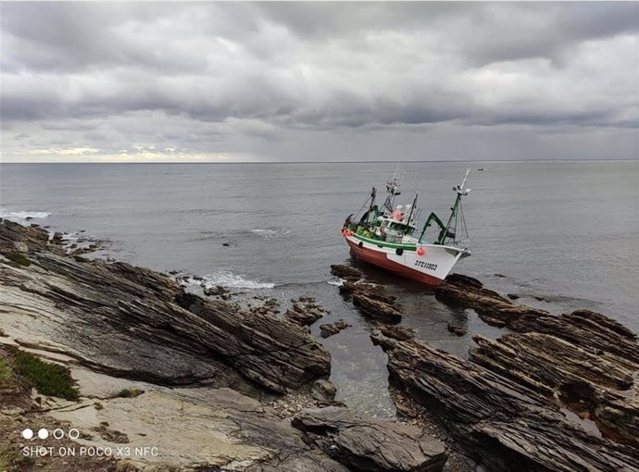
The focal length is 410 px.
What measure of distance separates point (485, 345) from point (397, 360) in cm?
733

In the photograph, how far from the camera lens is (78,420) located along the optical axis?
14.9m

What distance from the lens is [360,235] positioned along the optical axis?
60.4 metres

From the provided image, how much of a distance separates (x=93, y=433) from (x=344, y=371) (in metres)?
18.5

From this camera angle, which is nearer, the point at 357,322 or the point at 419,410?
the point at 419,410

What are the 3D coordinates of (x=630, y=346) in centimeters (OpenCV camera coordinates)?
(2369, 844, 3159)

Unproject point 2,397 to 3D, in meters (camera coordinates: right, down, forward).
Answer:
(-11.20, 5.71, 14.63)

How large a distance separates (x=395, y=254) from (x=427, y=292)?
669cm

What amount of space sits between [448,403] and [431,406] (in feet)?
4.77

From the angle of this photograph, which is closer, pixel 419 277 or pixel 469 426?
pixel 469 426

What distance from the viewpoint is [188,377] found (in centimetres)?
2314

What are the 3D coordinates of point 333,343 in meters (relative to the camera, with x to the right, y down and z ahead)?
(1.20, 9.02, 34.66)

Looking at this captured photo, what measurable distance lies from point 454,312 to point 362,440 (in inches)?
1081

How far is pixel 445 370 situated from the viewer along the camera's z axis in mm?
25094

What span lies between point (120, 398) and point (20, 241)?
4212cm

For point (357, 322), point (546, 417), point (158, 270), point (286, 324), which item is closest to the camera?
point (546, 417)

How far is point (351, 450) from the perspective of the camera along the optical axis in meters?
17.8

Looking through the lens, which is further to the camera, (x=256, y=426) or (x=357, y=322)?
(x=357, y=322)

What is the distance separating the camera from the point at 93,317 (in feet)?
83.1

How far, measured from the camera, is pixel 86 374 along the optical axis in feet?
61.5

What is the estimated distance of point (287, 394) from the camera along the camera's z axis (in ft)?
85.0

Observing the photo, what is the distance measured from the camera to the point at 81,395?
16859mm

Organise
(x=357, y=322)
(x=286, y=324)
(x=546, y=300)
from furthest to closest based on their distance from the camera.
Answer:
(x=546, y=300)
(x=357, y=322)
(x=286, y=324)
